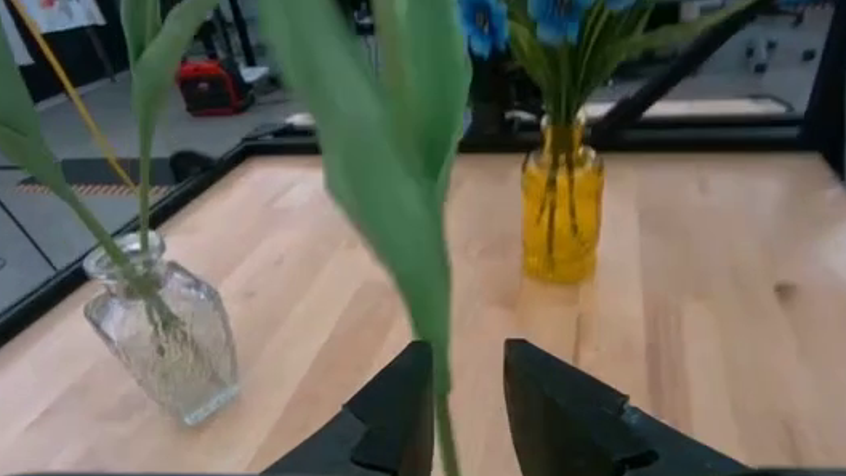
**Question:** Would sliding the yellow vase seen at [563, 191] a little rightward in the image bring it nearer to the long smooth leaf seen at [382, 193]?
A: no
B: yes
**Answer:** A

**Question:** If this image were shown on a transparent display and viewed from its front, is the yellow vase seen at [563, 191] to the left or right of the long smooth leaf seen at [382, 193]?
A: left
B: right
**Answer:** B

